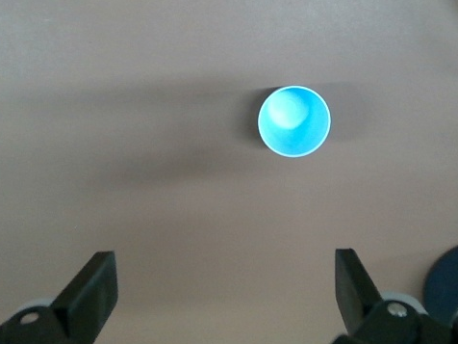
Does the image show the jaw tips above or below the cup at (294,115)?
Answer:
below
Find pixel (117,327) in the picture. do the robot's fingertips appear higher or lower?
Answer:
higher
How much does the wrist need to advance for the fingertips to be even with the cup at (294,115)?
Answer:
0.300 meters
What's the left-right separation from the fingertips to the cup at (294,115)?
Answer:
right: 0.067 meters
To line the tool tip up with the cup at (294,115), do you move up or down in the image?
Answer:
up
